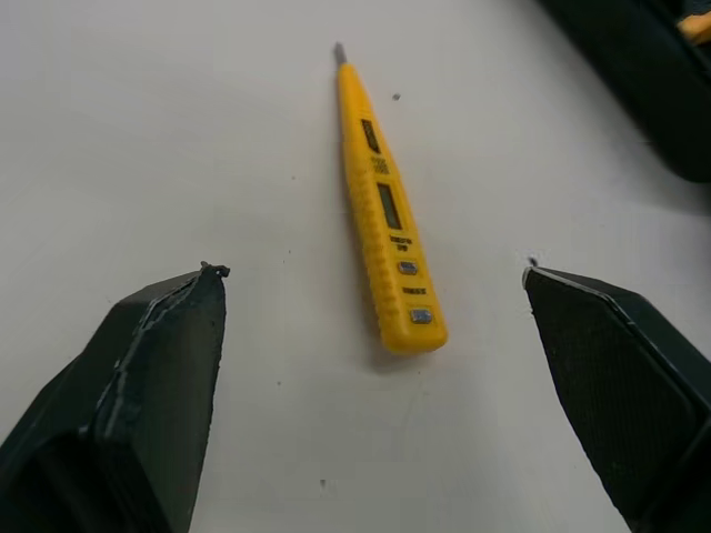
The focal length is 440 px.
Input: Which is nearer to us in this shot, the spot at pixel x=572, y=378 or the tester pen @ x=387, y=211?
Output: the spot at pixel x=572, y=378
